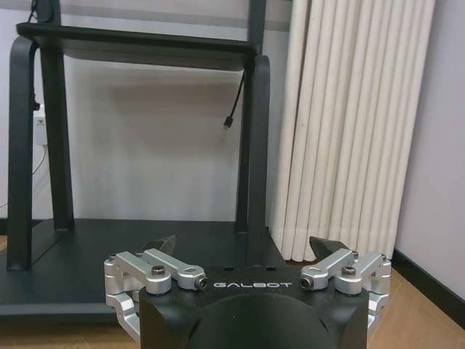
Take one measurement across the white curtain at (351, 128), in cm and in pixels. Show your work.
Actual size ≈ 37.2 cm
Edges: (282, 122), (412, 135)
Size in the image = √((412 − 282)² + (135 − 122)²) = 131 px
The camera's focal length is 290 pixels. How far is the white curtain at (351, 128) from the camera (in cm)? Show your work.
Depth = focal length × actual size ÷ size in the image = 290 × 37.2 ÷ 131 = 82.4 cm
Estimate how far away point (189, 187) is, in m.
0.954
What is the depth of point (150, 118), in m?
0.893
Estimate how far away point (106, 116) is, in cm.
88.4
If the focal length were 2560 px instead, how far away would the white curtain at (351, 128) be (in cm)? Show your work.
Depth = focal length × actual size ÷ size in the image = 2560 × 37.2 ÷ 131 = 727.0 cm
